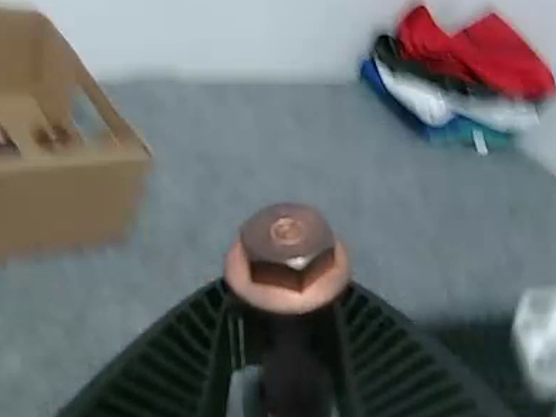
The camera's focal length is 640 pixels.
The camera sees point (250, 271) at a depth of 4.6 in.
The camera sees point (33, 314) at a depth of 13.3 in.
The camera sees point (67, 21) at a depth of 20.2 in.
